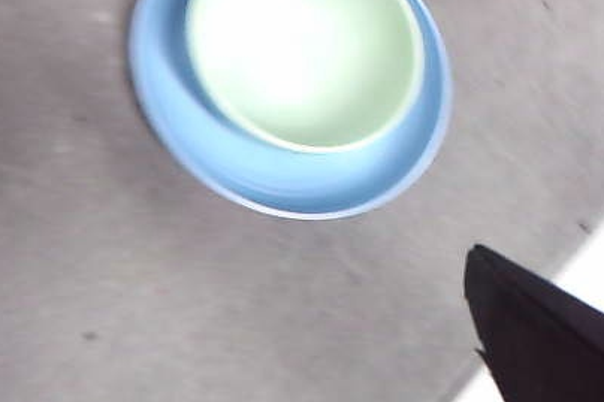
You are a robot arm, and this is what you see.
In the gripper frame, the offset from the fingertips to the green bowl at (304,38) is 2.2 inches to the right, 1.8 inches down and 13.2 inches forward.
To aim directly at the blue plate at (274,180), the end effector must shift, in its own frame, down.
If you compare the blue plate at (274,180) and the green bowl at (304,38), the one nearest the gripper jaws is the blue plate.
